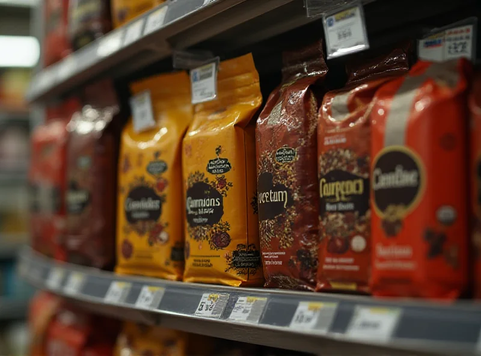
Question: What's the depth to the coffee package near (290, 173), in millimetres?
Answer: 894 millimetres

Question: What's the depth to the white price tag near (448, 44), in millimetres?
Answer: 861 millimetres

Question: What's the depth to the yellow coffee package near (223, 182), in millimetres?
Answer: 975 millimetres

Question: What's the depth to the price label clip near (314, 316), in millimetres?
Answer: 803 millimetres

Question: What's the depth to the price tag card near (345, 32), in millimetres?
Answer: 879 millimetres

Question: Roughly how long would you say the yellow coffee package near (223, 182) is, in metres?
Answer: 0.262 metres

